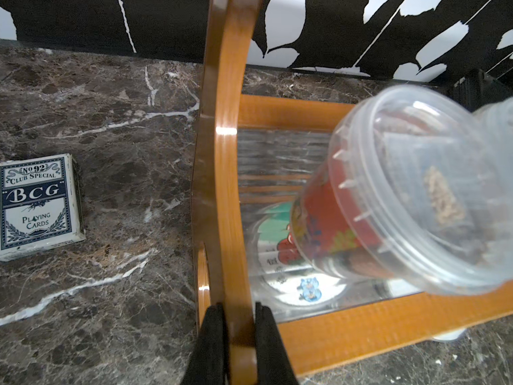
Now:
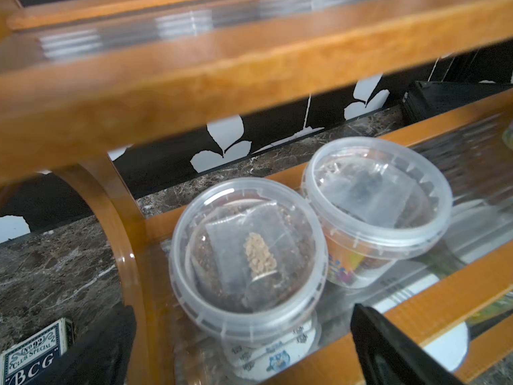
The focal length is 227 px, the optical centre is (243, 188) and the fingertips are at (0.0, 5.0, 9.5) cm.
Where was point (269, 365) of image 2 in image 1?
[300, 286]
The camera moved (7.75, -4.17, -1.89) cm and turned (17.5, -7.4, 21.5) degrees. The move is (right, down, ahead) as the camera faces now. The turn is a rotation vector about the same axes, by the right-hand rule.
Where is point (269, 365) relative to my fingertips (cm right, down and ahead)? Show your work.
Match in image 1: (300, 286)
Lens distortion: small
Without the rotation = (300, 286) rotated by (-17.5, 7.4, -21.5) degrees = (403, 347)
Disparity in x = 403 − 269 = 134 px
Pixels from centre = 403 − 243 = 160 px
Depth = (focal length × move right − pixels from centre × move ahead) / disparity = (227 × 7.75 − 160 × (-1.89)) / 134 = (1759.25 − (-302.4)) / 134 = 2061.65 / 134 = 15.4 cm
Right of the camera ≈ 1.8 cm
Down from the camera ≈ 11.3 cm
From the fingertips = (right, down, depth) − fingertips = (1.8, 11.3, 15.4) − (0.0, 5.0, 9.5) = (1.8, 6.3, 5.9) cm
Between the fingers? no
